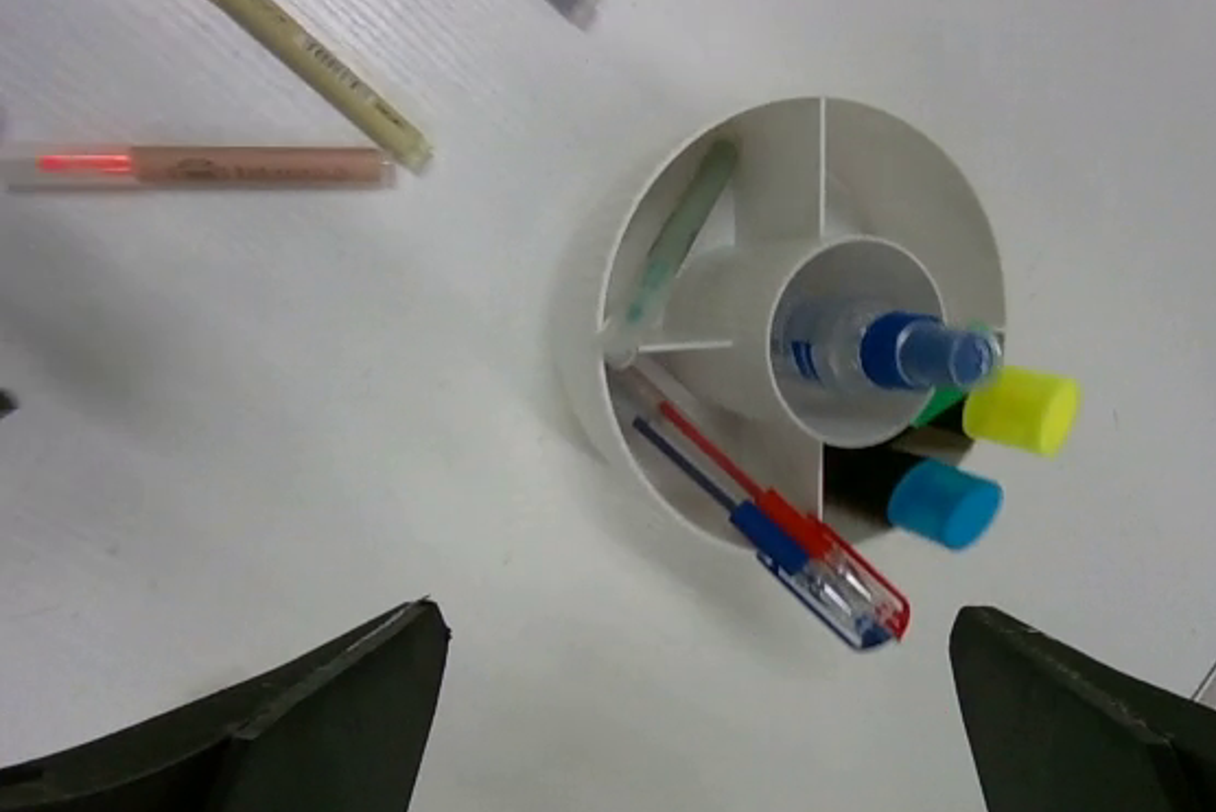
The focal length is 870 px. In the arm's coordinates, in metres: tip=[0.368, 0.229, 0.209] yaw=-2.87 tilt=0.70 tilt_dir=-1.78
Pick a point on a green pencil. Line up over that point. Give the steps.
Green pencil: at (668, 254)
Spot straight below the gripper: (505, 432)
Gap right in the picture ≈ 0.049 m
Gap up in the picture ≈ 0.066 m
Picture right, in the arm's axes = (cos(yaw), sin(yaw)) = (cos(-2.87), sin(-2.87)) = (-0.963, -0.268)
Picture up, in the arm's axes = (-sin(yaw), cos(yaw)) = (0.268, -0.963)
Move = gap right × picture right + gap up × picture up = 0.049 × (-0.963, -0.268) + 0.066 × (0.268, -0.963) = (-0.029, -0.077) m
Target = tip + move = (0.368, 0.229) + (-0.029, -0.077) = (0.339, 0.152) m
Distance to move = √((-0.029)² + (-0.077)²) = 0.082 m
Lined up already (within 0.02 m)? 0.082 ≥ 0.02, so no
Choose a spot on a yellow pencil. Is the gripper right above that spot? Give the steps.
Yellow pencil: at (318, 68)
Spot straight below the gripper: (505, 432)
Gap right in the picture ≈ -0.056 m
Gap up in the picture ≈ 0.128 m
Picture right, in the arm's axes = (cos(yaw), sin(yaw)) = (cos(-2.87), sin(-2.87)) = (-0.963, -0.268)
Picture up, in the arm's axes = (-sin(yaw), cos(yaw)) = (0.268, -0.963)
Move = gap right × picture right + gap up × picture up = -0.056 × (-0.963, -0.268) + 0.128 × (0.268, -0.963) = (0.088, -0.108) m
Target = tip + move = (0.368, 0.229) + (0.088, -0.108) = (0.456, 0.121) m
Distance to move = √(0.088² + (-0.108)²) = 0.139 m
Lined up (within 0.02 m)? 0.139 ≥ 0.02, so no
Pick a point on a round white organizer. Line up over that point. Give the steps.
Round white organizer: at (635, 397)
Spot straight below the gripper: (505, 432)
Gap right in the picture ≈ 0.040 m
Gap up in the picture ≈ 0.017 m
Picture right, in the arm's axes = (cos(yaw), sin(yaw)) = (cos(-2.87), sin(-2.87)) = (-0.963, -0.268)
Picture up, in the arm's axes = (-sin(yaw), cos(yaw)) = (0.268, -0.963)
Move = gap right × picture right + gap up × picture up = 0.040 × (-0.963, -0.268) + 0.017 × (0.268, -0.963) = (-0.034, -0.027) m
Target = tip + move = (0.368, 0.229) + (-0.034, -0.027) = (0.334, 0.202) m
Distance to move = √((-0.034)² + (-0.027)²) = 0.043 m
Lined up already (within 0.02 m)? 0.043 ≥ 0.02, so no
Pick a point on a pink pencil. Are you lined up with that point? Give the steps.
Pink pencil: at (219, 167)
Spot straight below the gripper: (505, 432)
Gap right in the picture ≈ -0.090 m
Gap up in the picture ≈ 0.096 m
Picture right, in the arm's axes = (cos(yaw), sin(yaw)) = (cos(-2.87), sin(-2.87)) = (-0.963, -0.268)
Picture up, in the arm's axes = (-sin(yaw), cos(yaw)) = (0.268, -0.963)
Move = gap right × picture right + gap up × picture up = -0.090 × (-0.963, -0.268) + 0.096 × (0.268, -0.963) = (0.112, -0.068) m
Target = tip + move = (0.368, 0.229) + (0.112, -0.068) = (0.480, 0.161) m
Distance to move = √(0.112² + (-0.068)²) = 0.131 m
Lined up (within 0.02 m)? 0.131 ≥ 0.02, so no
